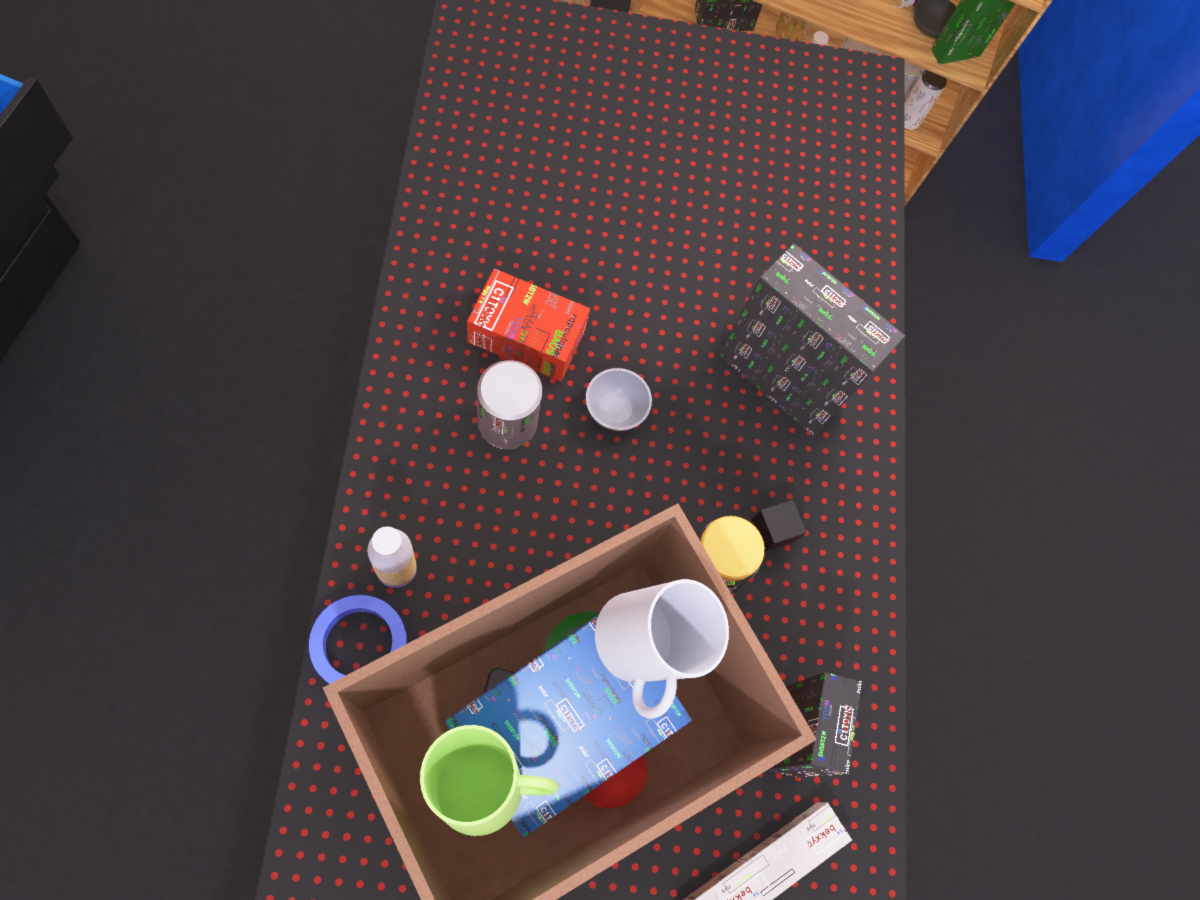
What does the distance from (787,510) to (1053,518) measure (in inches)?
45.22

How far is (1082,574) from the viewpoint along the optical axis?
2.062m

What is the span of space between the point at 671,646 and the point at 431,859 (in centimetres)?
34.0

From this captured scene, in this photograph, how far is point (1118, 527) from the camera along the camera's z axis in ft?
6.910

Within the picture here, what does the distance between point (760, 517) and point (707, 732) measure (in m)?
0.260

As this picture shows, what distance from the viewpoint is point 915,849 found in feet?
6.052

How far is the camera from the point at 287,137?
86.14 inches

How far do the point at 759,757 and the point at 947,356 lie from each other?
4.799 ft

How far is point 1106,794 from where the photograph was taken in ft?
6.293

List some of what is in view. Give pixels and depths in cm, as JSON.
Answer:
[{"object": "box", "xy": [828, 725], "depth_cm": 99.8}, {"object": "cube", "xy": [779, 525], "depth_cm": 119.8}]

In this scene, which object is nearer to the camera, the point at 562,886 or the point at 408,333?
the point at 562,886

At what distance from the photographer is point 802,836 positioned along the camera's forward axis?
3.570ft

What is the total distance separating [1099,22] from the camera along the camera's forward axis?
2.126 m

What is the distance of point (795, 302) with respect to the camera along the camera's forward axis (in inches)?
43.77

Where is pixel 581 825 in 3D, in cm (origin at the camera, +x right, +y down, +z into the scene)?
(-2.0, 41.2, 110.0)

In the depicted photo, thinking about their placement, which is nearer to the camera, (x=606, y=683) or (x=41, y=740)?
(x=606, y=683)

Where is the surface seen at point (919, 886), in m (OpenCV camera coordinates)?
(0.581, 0.794, 1.824)
